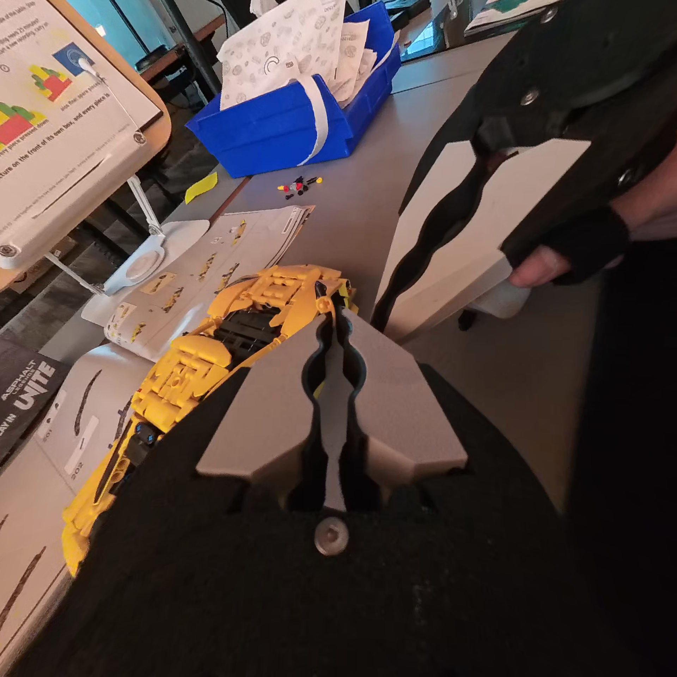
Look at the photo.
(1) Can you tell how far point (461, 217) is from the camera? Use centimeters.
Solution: 13.4 cm
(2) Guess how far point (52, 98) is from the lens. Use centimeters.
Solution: 31.1 cm
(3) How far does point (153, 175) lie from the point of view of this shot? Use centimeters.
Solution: 204.3 cm
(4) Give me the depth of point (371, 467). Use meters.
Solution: 0.072 m
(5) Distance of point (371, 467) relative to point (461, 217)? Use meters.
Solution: 0.120 m
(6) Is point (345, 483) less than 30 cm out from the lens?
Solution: yep
